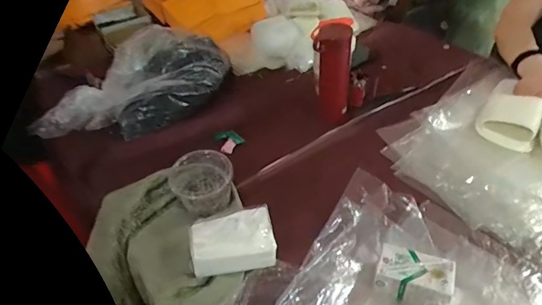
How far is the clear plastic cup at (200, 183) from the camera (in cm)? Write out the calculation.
Edge pixels: (200, 149), (200, 216)
Actual span ≈ 12.4 cm
Span in pixels = 216 - 149 = 67 px
Focal length ≈ 400 px
Depth = focal length · actual span / span in pixels = 400 · 12.4 / 67 = 74.0 cm
